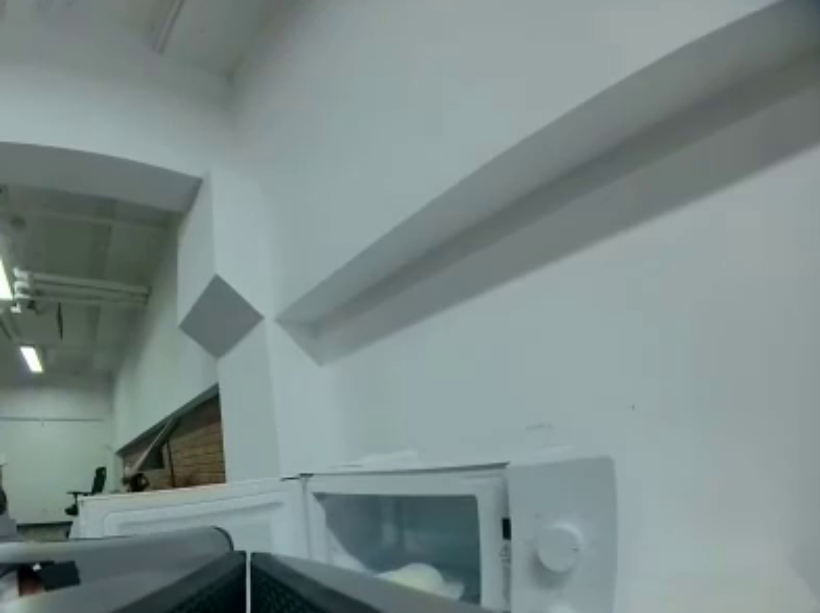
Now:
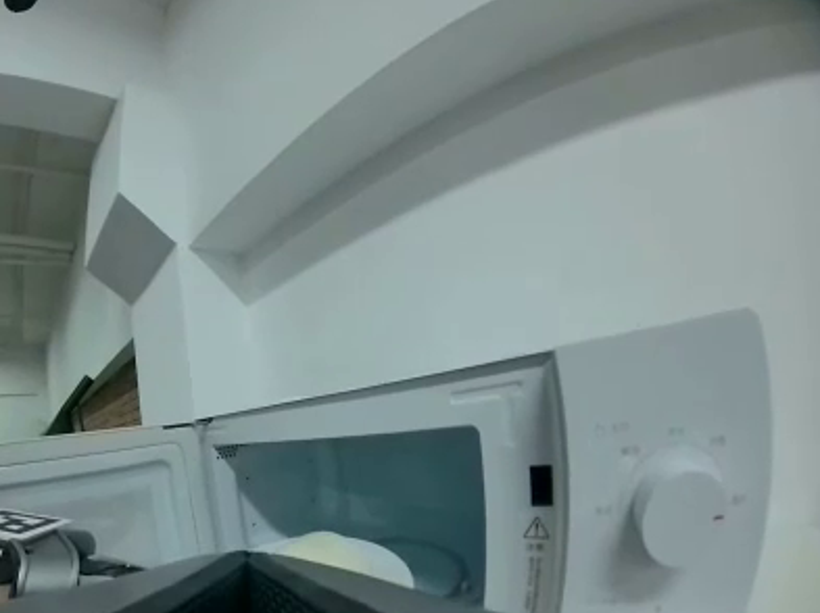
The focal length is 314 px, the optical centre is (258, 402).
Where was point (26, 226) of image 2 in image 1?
[104, 270]
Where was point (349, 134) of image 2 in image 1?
[409, 240]
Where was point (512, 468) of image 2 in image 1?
[494, 519]
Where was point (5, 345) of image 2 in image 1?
[76, 373]
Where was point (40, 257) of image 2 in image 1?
[117, 299]
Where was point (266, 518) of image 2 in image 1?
[343, 544]
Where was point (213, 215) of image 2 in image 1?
[296, 297]
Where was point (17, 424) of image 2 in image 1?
[86, 447]
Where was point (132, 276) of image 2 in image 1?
[220, 337]
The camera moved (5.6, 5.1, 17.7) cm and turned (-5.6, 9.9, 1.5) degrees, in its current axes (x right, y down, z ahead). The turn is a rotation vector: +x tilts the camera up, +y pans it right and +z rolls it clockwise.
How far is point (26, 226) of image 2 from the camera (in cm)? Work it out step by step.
Match in image 1: (104, 270)
Lens distortion: too large to triangulate
Depth: about 246.0 cm
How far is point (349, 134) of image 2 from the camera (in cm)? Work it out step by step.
Match in image 1: (409, 240)
Lens distortion: too large to triangulate
Depth: about 45.9 cm
